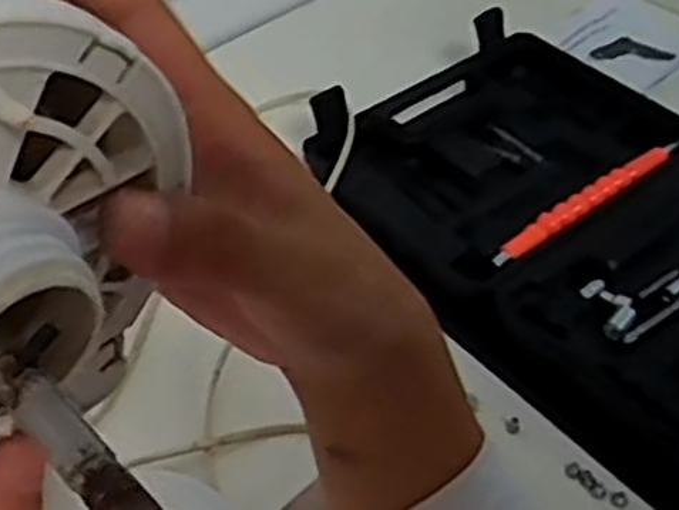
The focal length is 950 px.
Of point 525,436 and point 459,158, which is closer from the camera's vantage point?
point 525,436

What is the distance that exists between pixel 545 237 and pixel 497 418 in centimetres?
11.8

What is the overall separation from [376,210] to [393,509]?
0.292m

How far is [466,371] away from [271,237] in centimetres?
33.6

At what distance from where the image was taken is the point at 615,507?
474 mm

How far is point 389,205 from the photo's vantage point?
0.573 meters

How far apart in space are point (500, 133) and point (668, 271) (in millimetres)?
148

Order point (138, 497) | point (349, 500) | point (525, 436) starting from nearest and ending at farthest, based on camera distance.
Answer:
point (138, 497) → point (349, 500) → point (525, 436)

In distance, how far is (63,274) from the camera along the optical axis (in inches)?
6.25

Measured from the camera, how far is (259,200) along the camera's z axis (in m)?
0.233

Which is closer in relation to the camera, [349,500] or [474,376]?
[349,500]

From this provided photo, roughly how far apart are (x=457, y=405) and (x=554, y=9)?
558mm

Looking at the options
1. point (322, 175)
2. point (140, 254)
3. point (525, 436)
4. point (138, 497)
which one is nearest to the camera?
point (138, 497)

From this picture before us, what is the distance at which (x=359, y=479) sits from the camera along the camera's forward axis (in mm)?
294

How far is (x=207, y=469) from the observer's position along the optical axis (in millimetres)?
488

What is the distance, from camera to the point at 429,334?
10.98 inches

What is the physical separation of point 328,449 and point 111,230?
0.440 ft

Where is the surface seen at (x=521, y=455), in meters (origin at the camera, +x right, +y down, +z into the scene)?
(0.093, 0.103, 0.492)

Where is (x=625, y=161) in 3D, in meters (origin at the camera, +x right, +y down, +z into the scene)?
(0.182, -0.059, 0.612)

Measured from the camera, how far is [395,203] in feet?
1.895

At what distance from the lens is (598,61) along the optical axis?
0.732 meters

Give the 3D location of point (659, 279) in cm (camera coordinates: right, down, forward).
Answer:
(18.5, 1.4, 55.6)
